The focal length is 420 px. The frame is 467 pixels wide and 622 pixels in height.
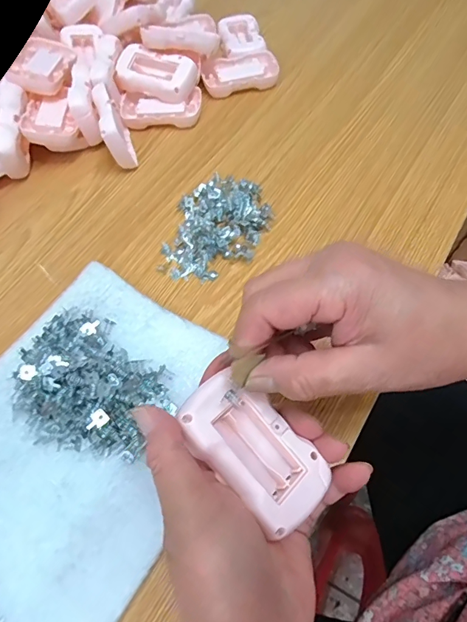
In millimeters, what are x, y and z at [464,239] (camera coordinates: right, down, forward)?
(563, -176, 1024)

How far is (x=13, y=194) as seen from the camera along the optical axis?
16.86 inches

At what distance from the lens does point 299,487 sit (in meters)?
0.219

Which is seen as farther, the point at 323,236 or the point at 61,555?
the point at 323,236

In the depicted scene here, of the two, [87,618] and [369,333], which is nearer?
[369,333]

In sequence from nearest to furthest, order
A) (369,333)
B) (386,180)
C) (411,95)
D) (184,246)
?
(369,333)
(184,246)
(386,180)
(411,95)

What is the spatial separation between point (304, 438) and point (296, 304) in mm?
84

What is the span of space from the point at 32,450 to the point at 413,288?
10.55 inches

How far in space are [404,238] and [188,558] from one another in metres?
0.320

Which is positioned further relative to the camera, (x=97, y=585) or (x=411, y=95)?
(x=411, y=95)

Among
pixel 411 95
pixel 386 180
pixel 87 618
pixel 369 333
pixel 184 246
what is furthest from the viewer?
pixel 411 95

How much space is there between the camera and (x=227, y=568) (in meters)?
0.176

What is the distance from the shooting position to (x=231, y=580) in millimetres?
176

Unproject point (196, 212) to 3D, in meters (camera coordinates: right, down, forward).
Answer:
(-0.035, -0.093, 0.397)

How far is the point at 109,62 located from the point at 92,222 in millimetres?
194

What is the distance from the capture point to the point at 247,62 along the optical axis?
51.2cm

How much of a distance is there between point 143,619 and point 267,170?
15.05 inches

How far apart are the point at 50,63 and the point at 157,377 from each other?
1.233ft

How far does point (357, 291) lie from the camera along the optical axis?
7.44 inches

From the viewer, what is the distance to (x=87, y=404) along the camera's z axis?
0.290 m

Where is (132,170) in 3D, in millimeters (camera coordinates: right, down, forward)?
(-106, -147, 441)

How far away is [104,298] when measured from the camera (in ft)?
1.144

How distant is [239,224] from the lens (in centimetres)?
38.7
